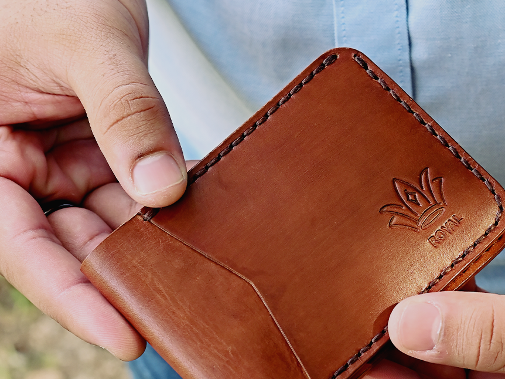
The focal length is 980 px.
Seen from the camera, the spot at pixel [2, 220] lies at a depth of 31 cm.
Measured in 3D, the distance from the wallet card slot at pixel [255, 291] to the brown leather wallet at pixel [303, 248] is 2 cm.
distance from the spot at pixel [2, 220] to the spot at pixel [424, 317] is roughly 14 cm
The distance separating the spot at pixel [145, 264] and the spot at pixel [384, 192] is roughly 8 cm.
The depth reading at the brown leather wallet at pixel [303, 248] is 29 cm.
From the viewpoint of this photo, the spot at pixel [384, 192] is 30 cm away.
